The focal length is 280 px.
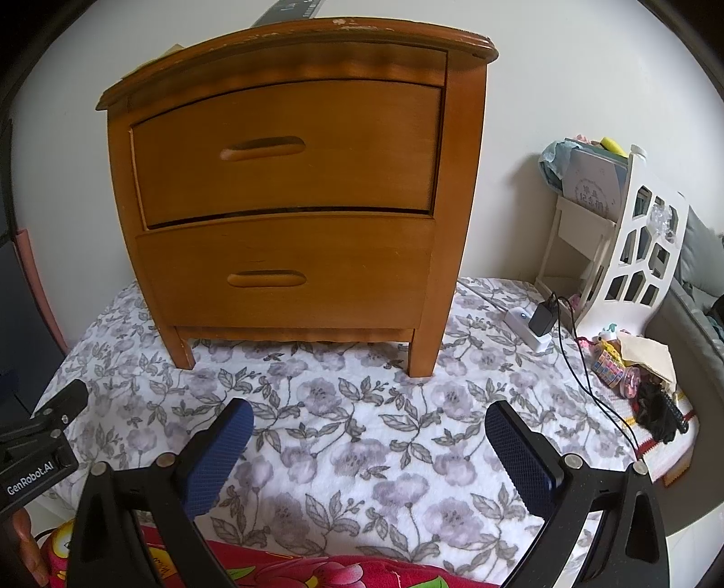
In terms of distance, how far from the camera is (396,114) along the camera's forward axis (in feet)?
0.807

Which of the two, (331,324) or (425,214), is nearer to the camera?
(425,214)

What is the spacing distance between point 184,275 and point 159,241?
2.39 inches

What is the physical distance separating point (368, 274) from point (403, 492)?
0.274 m

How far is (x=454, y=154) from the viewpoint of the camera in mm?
261

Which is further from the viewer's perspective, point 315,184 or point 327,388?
point 327,388

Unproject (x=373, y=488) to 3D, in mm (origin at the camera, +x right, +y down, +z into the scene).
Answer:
(14, 236, 279)

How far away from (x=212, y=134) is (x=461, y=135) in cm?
27.2

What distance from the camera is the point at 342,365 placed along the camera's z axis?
447mm

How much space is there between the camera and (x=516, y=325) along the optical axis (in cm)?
52.9

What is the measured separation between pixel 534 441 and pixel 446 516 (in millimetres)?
277

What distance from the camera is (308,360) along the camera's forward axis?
0.453 m

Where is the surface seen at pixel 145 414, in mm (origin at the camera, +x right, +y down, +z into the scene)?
(-367, 191, 328)

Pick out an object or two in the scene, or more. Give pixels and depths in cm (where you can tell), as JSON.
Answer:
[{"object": "white rack", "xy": [634, 253]}, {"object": "wooden nightstand", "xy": [289, 194], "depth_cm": 29.2}, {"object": "red flowered cloth", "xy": [289, 571]}]

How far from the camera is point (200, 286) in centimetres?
33.5

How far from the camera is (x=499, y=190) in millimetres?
628

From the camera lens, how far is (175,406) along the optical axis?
13.89 inches

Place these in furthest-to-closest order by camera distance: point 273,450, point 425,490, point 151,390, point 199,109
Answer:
point 151,390 > point 273,450 > point 425,490 > point 199,109
